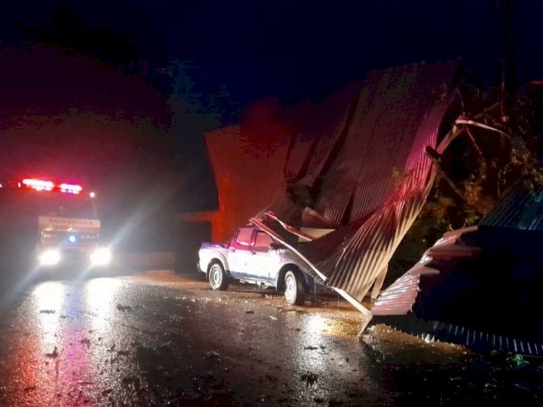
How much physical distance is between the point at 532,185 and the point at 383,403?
491 cm

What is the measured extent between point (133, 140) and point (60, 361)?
26.5m

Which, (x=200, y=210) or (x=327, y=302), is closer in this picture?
(x=327, y=302)

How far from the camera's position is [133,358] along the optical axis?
7574 mm

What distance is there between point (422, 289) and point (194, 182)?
22161 millimetres

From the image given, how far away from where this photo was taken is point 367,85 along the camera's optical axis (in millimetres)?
17175

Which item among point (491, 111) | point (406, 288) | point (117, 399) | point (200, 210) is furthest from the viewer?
point (200, 210)

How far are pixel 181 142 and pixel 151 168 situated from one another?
2352 mm

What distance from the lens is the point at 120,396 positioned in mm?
5930

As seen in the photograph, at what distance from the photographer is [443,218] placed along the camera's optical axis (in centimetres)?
1186

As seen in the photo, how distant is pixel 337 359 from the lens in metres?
7.65

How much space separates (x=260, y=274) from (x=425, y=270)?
6485 mm

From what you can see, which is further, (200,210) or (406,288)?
(200,210)

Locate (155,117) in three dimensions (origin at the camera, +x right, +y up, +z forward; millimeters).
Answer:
(-6738, 5029, 32882)

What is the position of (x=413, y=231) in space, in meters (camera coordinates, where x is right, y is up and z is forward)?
(3.18, -0.62, 12.61)

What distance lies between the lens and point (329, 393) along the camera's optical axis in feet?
19.9

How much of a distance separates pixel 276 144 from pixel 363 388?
1429cm

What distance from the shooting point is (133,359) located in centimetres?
748

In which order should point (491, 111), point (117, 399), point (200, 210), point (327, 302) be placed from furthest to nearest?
point (200, 210)
point (327, 302)
point (491, 111)
point (117, 399)

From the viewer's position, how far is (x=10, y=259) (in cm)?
1835

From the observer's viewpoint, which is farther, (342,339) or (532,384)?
(342,339)

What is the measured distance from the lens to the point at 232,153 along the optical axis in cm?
2080

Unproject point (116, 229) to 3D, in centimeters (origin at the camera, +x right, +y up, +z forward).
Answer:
(-868, -145, 3165)
